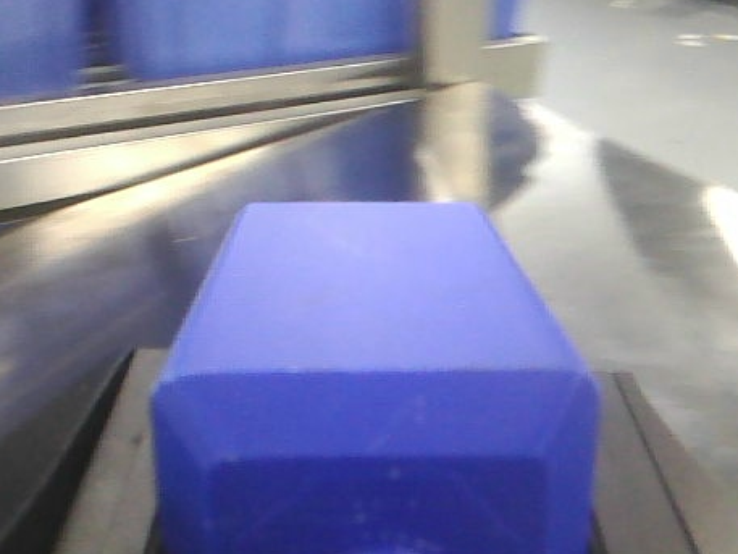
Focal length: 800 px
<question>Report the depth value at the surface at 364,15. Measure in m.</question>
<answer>0.804 metres</answer>
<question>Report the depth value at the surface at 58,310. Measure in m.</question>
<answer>0.488 metres</answer>
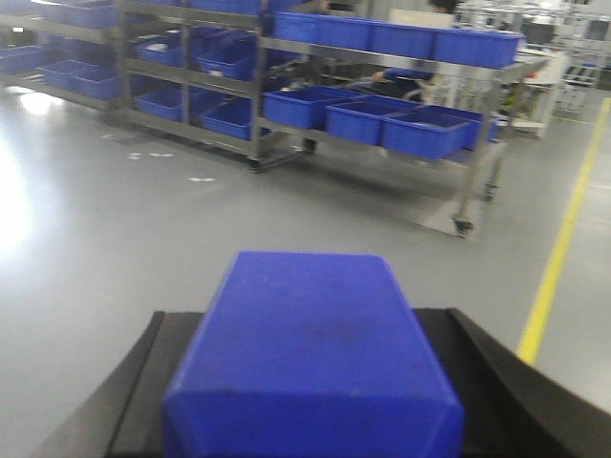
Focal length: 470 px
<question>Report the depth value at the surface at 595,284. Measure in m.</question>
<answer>2.119 metres</answer>
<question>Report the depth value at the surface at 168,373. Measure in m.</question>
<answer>0.091 metres</answer>
